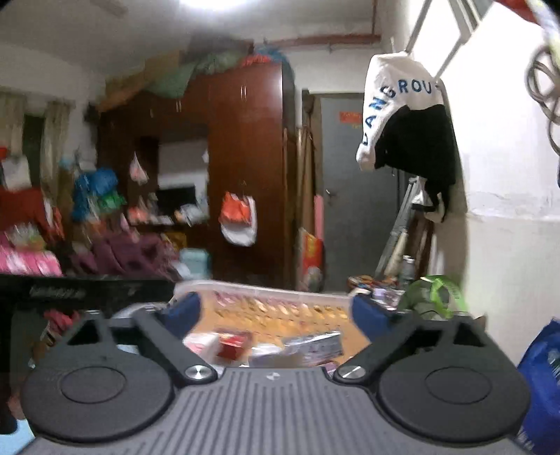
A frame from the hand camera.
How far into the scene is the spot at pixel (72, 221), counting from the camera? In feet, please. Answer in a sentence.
The depth is 8.5 ft.
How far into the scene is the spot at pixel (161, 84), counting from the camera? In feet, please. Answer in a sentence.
The depth is 8.2 ft.
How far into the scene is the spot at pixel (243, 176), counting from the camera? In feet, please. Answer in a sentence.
The depth is 7.9 ft.
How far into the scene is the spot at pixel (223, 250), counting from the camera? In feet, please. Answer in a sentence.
The depth is 8.3 ft.
